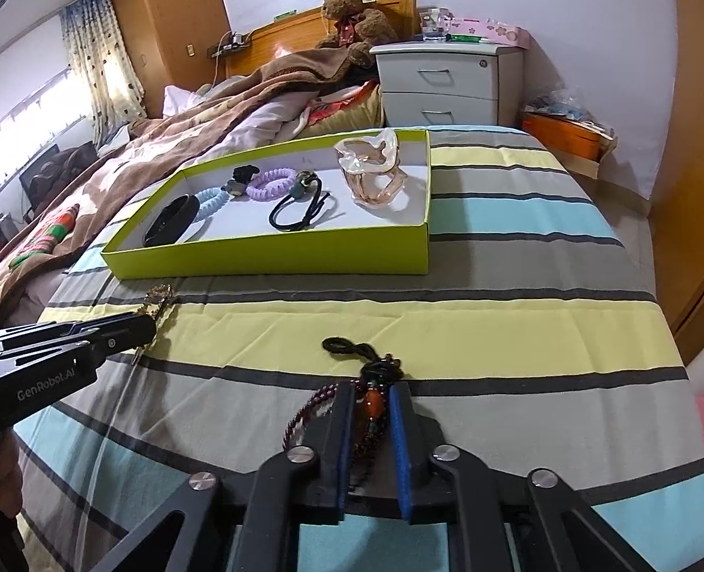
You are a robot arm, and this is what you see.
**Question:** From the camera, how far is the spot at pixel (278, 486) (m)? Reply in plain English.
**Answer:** The spot at pixel (278, 486) has a depth from the camera of 0.062 metres.

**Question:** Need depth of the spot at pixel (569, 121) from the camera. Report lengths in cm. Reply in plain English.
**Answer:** The spot at pixel (569, 121) lies at roughly 80.3 centimetres from the camera.

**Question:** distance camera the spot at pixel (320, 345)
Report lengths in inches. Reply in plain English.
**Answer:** Along the camera's viewing axis, the spot at pixel (320, 345) is 6.0 inches out.

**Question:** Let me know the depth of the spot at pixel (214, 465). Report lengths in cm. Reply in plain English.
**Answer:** From the lens, the spot at pixel (214, 465) is about 11.6 centimetres away.

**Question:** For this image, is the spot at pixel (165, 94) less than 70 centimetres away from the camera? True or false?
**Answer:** False

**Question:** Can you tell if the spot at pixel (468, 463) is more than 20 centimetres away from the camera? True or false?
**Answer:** False

